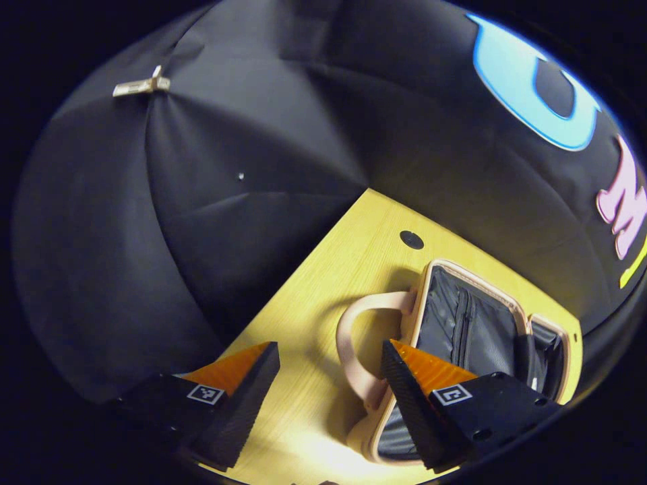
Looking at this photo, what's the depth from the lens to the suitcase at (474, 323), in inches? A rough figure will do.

9 in.

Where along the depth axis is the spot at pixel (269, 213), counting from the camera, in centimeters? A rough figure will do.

47 cm.

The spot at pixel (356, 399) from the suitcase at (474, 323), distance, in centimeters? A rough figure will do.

19 cm.

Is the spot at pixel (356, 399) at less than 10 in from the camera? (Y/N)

Y.

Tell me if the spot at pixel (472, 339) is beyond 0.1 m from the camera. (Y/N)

Y.

